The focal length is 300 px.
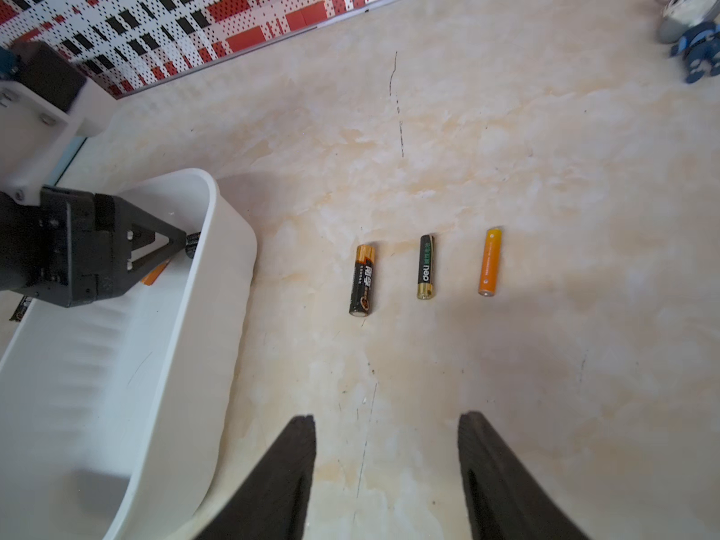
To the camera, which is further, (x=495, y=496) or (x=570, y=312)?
(x=570, y=312)

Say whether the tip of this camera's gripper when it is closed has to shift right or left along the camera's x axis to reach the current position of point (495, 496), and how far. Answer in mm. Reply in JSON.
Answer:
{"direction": "right", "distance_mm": 25}

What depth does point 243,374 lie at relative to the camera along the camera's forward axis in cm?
24.2

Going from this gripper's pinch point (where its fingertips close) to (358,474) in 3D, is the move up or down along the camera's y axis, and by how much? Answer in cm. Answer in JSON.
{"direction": "down", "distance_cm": 6.4}

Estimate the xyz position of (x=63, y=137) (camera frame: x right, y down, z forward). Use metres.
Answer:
(-0.187, -0.078, 0.206)

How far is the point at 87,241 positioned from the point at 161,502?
153 millimetres

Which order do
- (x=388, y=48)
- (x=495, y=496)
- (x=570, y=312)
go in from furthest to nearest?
(x=388, y=48), (x=570, y=312), (x=495, y=496)

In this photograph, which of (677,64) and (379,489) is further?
(677,64)

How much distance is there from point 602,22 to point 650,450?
12.21 inches

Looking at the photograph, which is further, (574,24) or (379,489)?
(574,24)

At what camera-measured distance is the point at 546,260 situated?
18.7cm

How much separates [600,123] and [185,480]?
36.0 centimetres

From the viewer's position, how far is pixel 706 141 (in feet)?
0.578

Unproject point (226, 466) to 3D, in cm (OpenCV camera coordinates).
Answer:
(-9.1, 12.6, 21.7)

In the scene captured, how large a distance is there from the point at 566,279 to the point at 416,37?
11.77 inches

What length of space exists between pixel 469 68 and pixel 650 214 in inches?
7.83

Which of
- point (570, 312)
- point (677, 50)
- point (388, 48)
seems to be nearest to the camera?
point (570, 312)

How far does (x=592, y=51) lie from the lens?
236 millimetres

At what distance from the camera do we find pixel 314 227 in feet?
0.902

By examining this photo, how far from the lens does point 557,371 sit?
0.532 ft

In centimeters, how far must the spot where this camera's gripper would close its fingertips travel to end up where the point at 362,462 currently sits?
10.7

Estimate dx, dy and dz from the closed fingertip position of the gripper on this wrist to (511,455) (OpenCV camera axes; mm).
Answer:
(31, -5, -19)

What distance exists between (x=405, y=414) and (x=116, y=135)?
1.993 ft

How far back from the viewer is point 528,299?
7.18 inches

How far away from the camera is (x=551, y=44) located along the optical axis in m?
0.255

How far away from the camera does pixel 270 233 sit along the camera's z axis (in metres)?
0.292

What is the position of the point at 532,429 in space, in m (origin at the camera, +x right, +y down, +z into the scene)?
(0.094, 0.080, 0.157)
